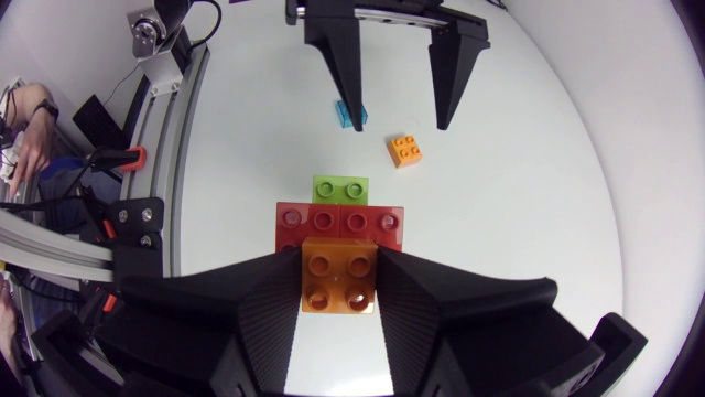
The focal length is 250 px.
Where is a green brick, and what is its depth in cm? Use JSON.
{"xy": [339, 189], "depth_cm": 14.4}
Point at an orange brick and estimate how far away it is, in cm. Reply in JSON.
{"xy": [339, 282], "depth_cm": 10.1}
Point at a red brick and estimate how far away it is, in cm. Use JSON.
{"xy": [334, 224], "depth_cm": 12.2}
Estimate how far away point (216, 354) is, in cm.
3.0
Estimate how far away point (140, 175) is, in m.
0.23
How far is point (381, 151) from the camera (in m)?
0.31
